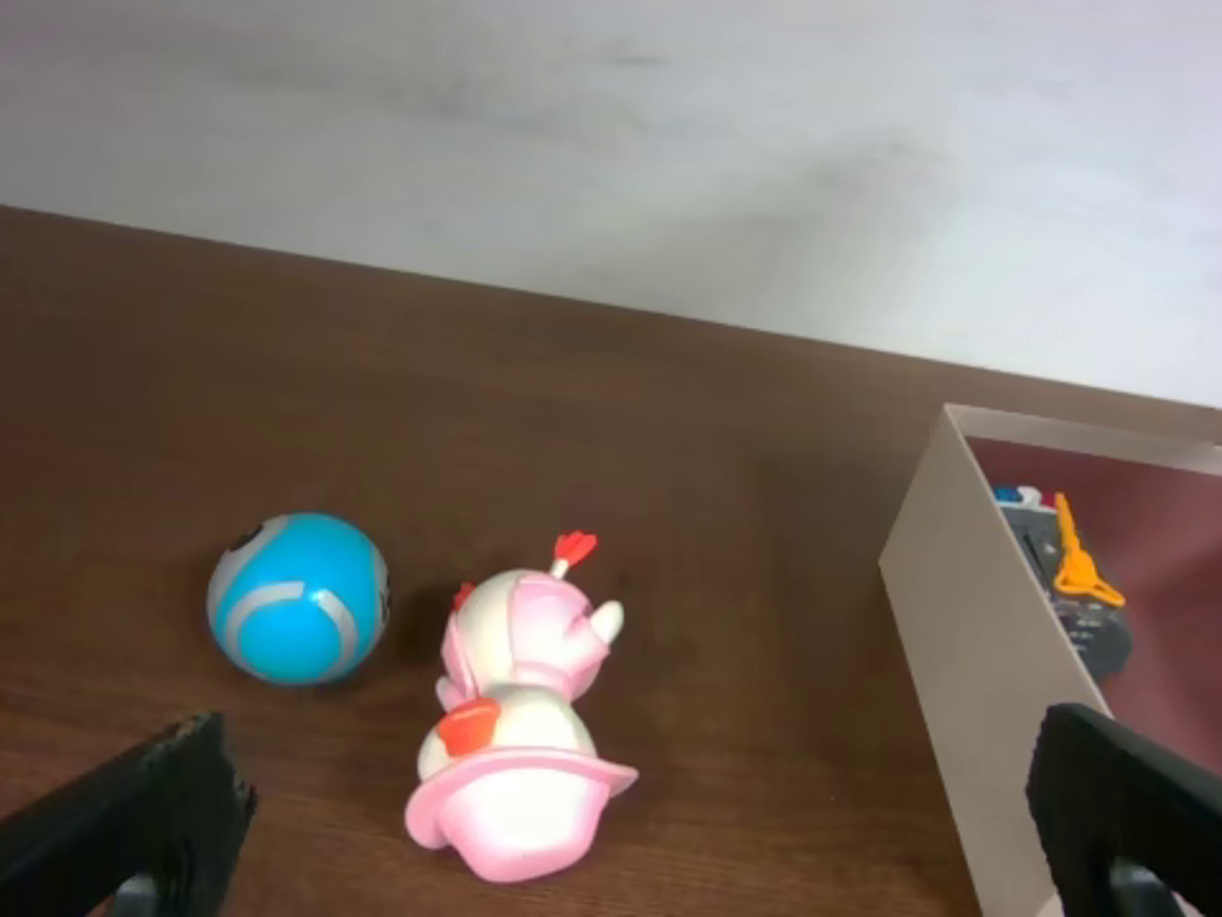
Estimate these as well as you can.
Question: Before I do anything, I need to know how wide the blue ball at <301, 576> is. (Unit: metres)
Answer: 0.056 metres

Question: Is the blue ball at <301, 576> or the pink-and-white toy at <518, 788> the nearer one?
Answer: The pink-and-white toy

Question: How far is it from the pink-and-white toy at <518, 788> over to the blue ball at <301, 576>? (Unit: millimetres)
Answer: 100 millimetres

